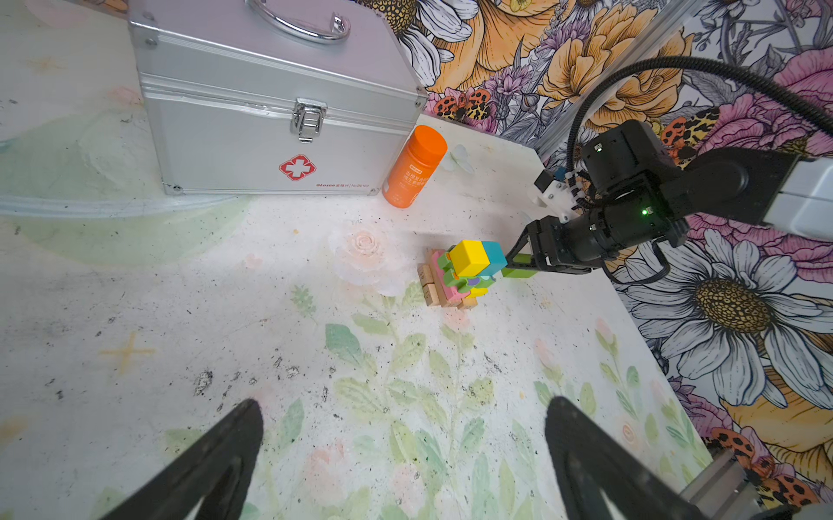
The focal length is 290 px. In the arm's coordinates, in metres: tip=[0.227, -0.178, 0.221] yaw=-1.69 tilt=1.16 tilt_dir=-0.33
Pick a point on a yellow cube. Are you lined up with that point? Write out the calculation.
Yellow cube: pixel (470, 258)
Where the gripper would land if lowered straight down: (292, 461)
Error right in the image ≈ 0.140 m
Error up in the image ≈ 0.176 m
Image right, in the arm's axes = (cos(yaw), sin(yaw)) = (cos(-1.69), sin(-1.69)) = (-0.119, -0.993)
Image up, in the arm's axes = (-sin(yaw), cos(yaw)) = (0.993, -0.119)
Move = error right · image right + error up · image up = 0.140 · (-0.119, -0.993) + 0.176 · (0.993, -0.119) = (0.158, -0.160) m
Target = tip + move = (0.227, -0.178) + (0.158, -0.160) = (0.385, -0.338) m
Length of the move = √(0.158² + (-0.160)²) = 0.225 m
Lined up (within 0.02 m)? 0.225 ≥ 0.02, so no
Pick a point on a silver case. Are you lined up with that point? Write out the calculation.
Silver case: pixel (227, 73)
Where the gripper would land if lowered straight down: (292, 461)
Error right in the image ≈ -0.124 m
Error up in the image ≈ 0.229 m
Image right, in the arm's axes = (cos(yaw), sin(yaw)) = (cos(-1.69), sin(-1.69)) = (-0.119, -0.993)
Image up, in the arm's axes = (-sin(yaw), cos(yaw)) = (0.993, -0.119)
Move = error right · image right + error up · image up = -0.124 · (-0.119, -0.993) + 0.229 · (0.993, -0.119) = (0.242, 0.096) m
Target = tip + move = (0.227, -0.178) + (0.242, 0.096) = (0.469, -0.082) m
Length of the move = √(0.242² + 0.096²) = 0.260 m
Lined up (within 0.02 m)? 0.260 ≥ 0.02, so no
